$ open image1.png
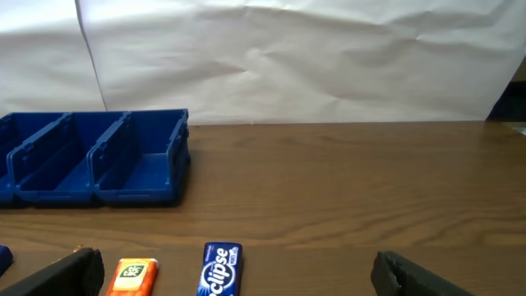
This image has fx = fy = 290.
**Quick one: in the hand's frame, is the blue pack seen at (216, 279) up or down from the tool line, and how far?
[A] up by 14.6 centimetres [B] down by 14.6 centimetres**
[B] down by 14.6 centimetres

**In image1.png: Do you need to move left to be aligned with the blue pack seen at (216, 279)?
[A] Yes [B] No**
[A] Yes

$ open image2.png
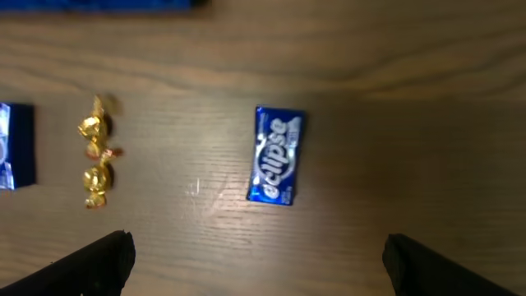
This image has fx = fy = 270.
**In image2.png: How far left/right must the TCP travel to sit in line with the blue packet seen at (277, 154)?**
Right by 1.0 centimetres.

